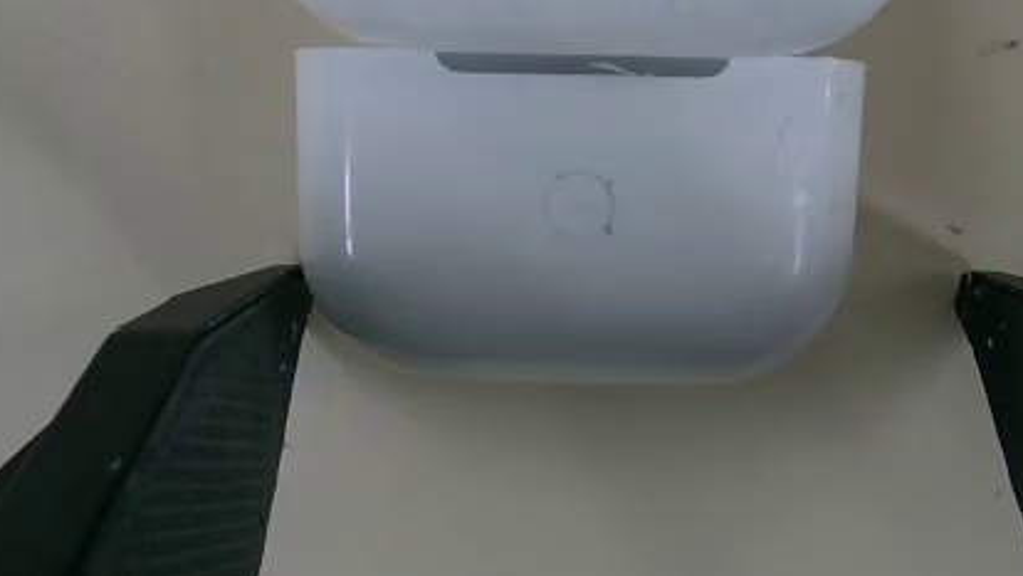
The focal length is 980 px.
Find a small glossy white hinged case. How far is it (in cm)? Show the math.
Location: (589, 171)
Edge pixels: (297, 67), (860, 84)
Size in pixels = √((860 - 297)² + (84 - 67)²) = 563 px
Real size ≈ 5.0 cm
Depth = focal length × real size / size in pixels = 980 × 5.0 / 563 = 8.7 cm
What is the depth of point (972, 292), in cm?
9.5
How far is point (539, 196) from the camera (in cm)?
8.3
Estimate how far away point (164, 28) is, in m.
0.097
